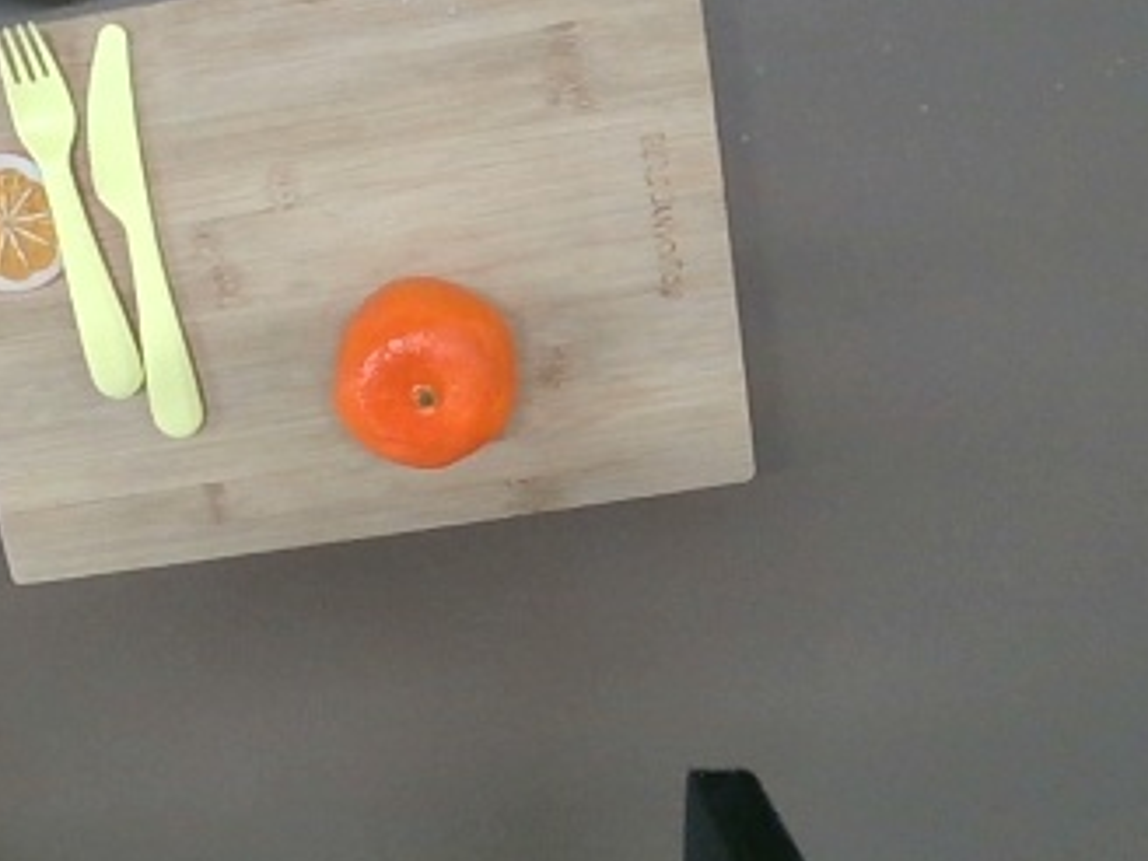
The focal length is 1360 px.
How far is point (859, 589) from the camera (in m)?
0.60
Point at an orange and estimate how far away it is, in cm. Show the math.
Position in the image: (428, 362)
Opposite edges: (425, 278), (425, 467)
Apparent size = 467 − 278 = 189 px
True size ≈ 7.4 cm
Depth = focal length × true size / apparent size = 1360 × 7.4 / 189 = 53.2 cm
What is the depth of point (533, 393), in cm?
56.9
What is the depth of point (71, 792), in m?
0.63
